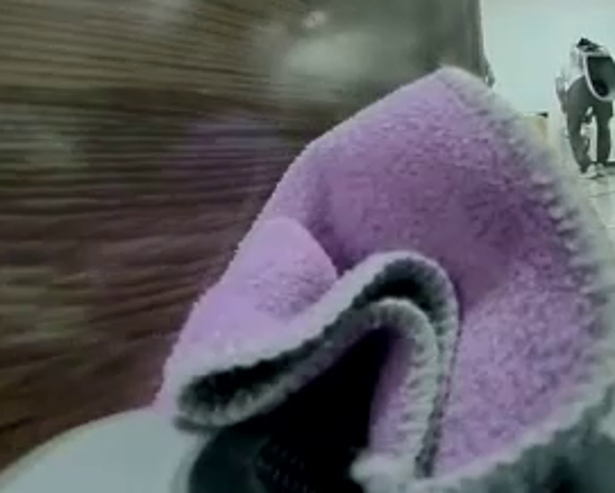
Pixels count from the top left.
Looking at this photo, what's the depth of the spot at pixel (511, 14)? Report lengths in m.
3.224 meters
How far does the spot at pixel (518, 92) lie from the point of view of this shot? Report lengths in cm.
351.3 centimeters
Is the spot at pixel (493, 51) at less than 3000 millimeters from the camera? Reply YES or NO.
NO
